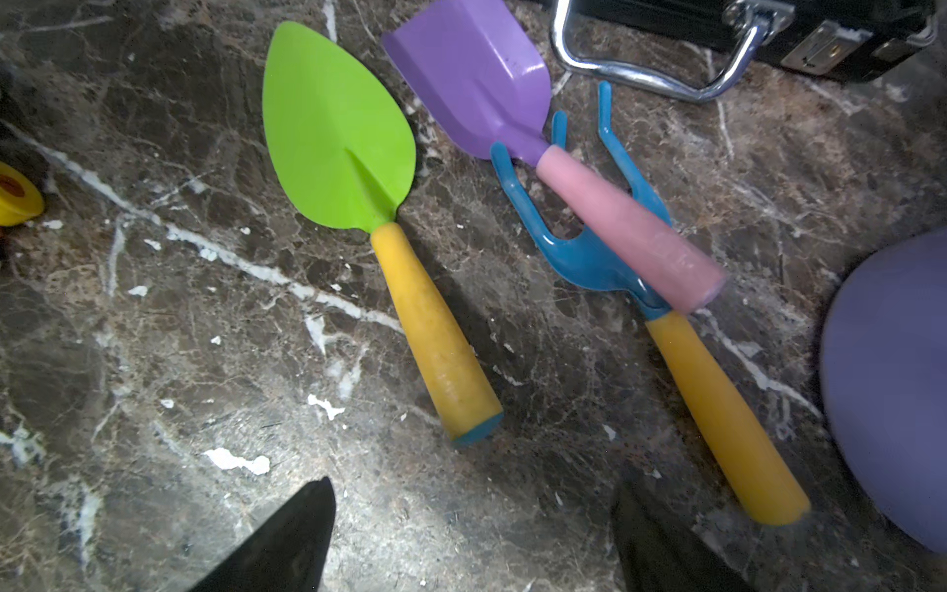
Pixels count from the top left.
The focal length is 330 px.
1. what move in the camera's directions, left/right, up/down and forward/back, gets the pink handle seen at (685, 276) to where the yellow handle seen at (774, 500) is? (Unit: m) Roughly is fine.
Right by 0.04 meters / down by 0.09 meters / forward by 0.00 meters
2. Could you work out how the black case seen at (682, 19) must move to reach the yellow handle seen at (774, 500), in terms of the camera's left/right, up/down and forward/back? (Unit: m) Roughly is fine.
Right by 0.01 meters / down by 0.23 meters / back by 0.04 meters
